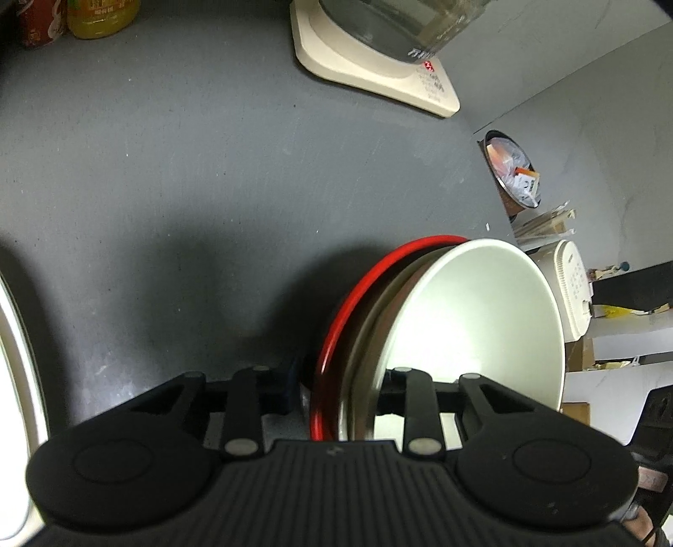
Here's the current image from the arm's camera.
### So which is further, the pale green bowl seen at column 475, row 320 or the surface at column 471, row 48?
The surface at column 471, row 48.

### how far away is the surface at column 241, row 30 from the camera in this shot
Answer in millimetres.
240 millimetres.

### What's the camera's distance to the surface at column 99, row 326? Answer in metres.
0.151 metres.

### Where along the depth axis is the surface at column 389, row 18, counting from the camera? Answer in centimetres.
20.6 centimetres.

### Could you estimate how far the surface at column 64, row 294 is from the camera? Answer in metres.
0.142 metres.

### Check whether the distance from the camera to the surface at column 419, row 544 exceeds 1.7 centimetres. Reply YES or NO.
YES.

